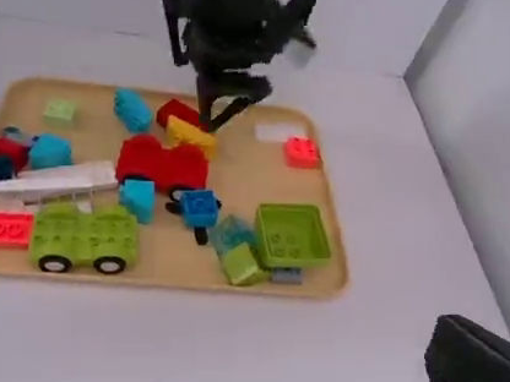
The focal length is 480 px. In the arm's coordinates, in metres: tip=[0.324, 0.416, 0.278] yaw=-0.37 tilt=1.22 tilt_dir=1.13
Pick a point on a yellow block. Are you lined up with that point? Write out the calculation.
Yellow block: at (190, 134)
Spot straight below the gripper: below the image
Offset right in the image ≈ 0.036 m
Offset up in the image ≈ 0.359 m
Image right, in the arm's axes = (cos(yaw), sin(yaw)) = (cos(-0.37), sin(-0.37)) = (0.932, -0.362)
Image up, in the arm's axes = (-sin(yaw), cos(yaw)) = (0.362, 0.932)
Move = offset right * image right + offset up * image up = 0.036 * (0.932, -0.362) + 0.359 * (0.362, 0.932) = (0.164, 0.322) m
Goal = tip + move = (0.324, 0.416) + (0.164, 0.322) = (0.488, 0.738) m
Length of the move = sqrt(0.164^2 + 0.322^2) = 0.361 m
Lined up (within 0.02 m)? 0.361 >= 0.02, so no
